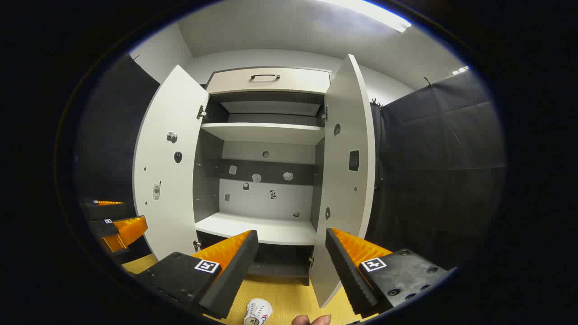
* **farther object (the shoe cabinet at column 266, row 232 | the spot at column 412, row 149):** The spot at column 412, row 149
* **the dark handle at column 265, row 75 ↔ the shoe cabinet at column 266, row 232 distance:** 69.8 centimeters
* **the spot at column 295, row 218 or the dark handle at column 265, row 75 farther away:** The spot at column 295, row 218
* **which nearer the spot at column 256, row 175 or the spot at column 395, row 181:** The spot at column 256, row 175
* **the spot at column 295, row 238 range from camera:** 45.7 centimeters
* **Euclidean the spot at column 395, row 181–the spot at column 295, row 238:** 84.4 centimeters
* **the spot at column 197, row 254 camera range:** 7.6 centimeters
* **the spot at column 230, row 78 camera distance:** 46.0 centimeters
